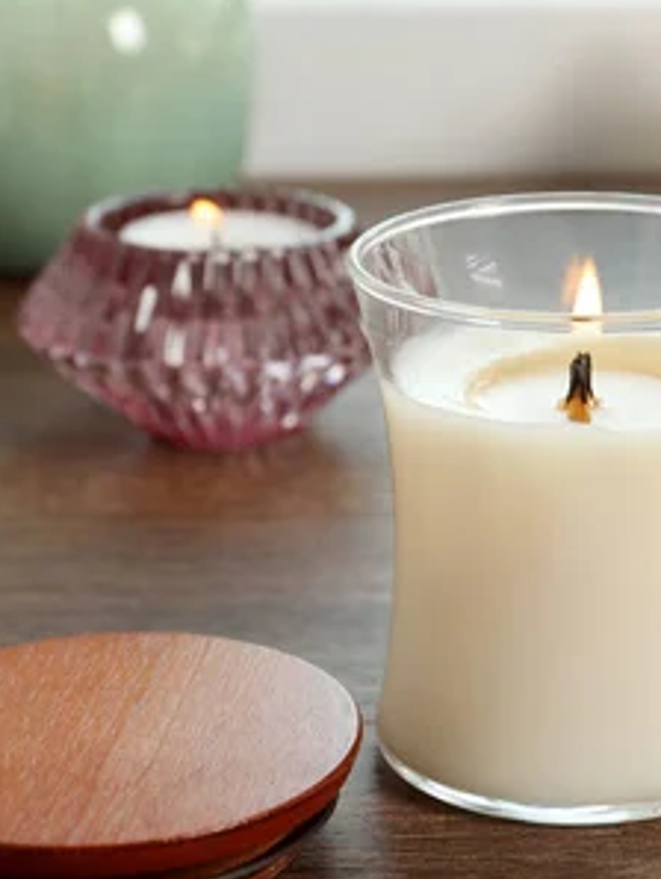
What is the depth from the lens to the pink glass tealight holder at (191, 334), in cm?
69.1
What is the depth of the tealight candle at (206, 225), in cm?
74.8
